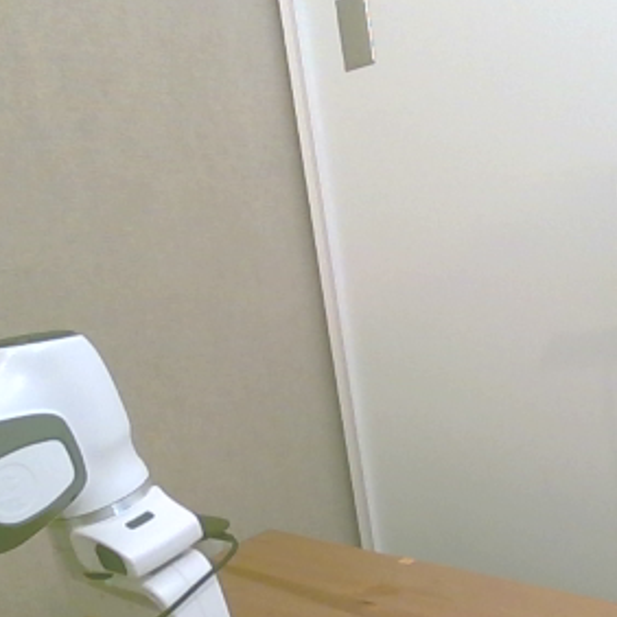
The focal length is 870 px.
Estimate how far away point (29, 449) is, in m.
0.578
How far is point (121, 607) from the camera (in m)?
0.712
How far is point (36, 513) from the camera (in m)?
0.579
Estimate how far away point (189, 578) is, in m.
0.645
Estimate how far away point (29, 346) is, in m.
0.616
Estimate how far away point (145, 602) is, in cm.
67.5
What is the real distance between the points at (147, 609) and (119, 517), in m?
0.078
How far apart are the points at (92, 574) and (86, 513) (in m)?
0.065
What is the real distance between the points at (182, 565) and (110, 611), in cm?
12.9
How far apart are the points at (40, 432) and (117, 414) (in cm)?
7.9
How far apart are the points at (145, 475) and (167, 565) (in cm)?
8.0
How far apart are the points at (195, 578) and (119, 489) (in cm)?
9.0
